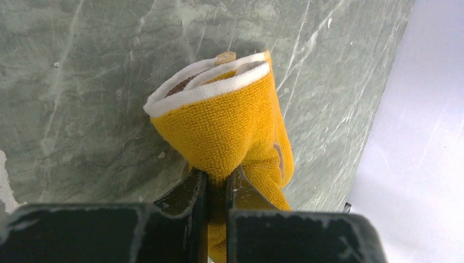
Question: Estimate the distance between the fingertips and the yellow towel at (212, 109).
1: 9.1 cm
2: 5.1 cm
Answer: 2: 5.1 cm

